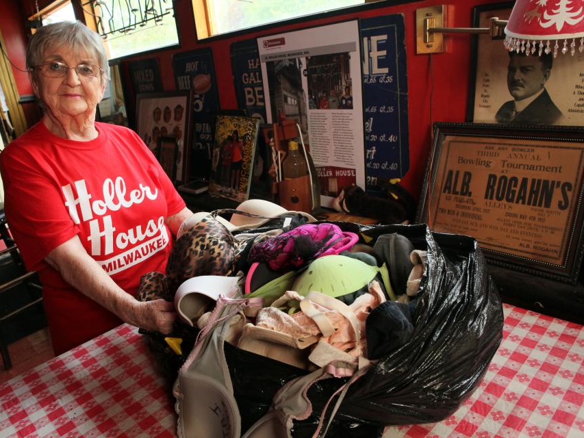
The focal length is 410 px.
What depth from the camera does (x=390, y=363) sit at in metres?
0.71

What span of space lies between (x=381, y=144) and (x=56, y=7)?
4547 millimetres

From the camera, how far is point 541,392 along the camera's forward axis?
901 millimetres

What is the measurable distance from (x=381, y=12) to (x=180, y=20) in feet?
5.90

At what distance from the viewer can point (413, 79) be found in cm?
185

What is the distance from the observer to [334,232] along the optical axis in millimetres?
1042

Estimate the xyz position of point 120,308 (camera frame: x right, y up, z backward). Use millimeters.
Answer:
(-443, -231, -1059)

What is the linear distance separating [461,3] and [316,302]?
144 centimetres

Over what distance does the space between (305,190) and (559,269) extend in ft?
3.82

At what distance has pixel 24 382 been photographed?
1.02 meters

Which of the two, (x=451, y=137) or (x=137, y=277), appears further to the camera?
(x=451, y=137)

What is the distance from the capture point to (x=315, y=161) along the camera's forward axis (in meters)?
2.37

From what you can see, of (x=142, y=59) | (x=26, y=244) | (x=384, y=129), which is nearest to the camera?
(x=26, y=244)

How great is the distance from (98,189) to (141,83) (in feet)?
9.15

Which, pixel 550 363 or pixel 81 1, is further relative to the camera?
pixel 81 1

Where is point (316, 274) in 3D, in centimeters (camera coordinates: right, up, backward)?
(5, -11, -84)

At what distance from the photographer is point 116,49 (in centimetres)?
417

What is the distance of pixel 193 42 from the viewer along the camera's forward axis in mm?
3023

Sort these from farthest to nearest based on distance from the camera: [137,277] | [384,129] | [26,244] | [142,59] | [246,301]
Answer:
[142,59] > [384,129] > [137,277] > [26,244] > [246,301]

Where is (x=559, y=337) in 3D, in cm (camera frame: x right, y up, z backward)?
(68, -30, -107)

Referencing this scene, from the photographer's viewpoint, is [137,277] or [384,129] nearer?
[137,277]

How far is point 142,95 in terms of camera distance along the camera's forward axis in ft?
11.9

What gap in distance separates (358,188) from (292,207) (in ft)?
1.16
